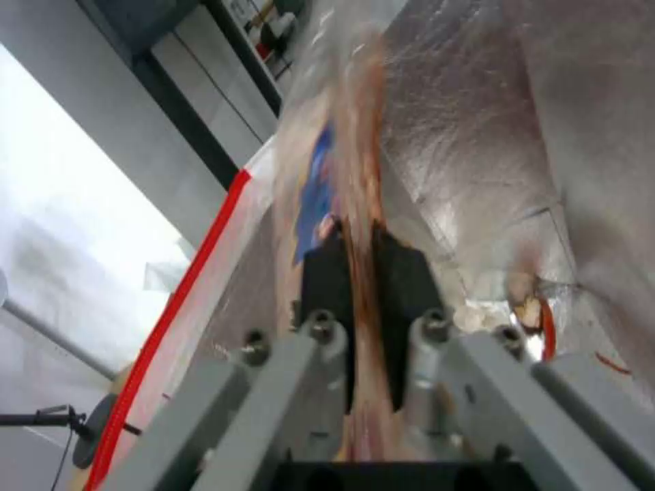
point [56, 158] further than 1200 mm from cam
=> No
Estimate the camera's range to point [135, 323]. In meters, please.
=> 0.941 m
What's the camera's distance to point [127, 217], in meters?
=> 0.754 m
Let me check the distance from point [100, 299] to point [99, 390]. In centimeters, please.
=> 31.6 cm
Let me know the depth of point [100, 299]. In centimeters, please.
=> 89.1 cm
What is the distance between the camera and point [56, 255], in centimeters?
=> 81.5 cm
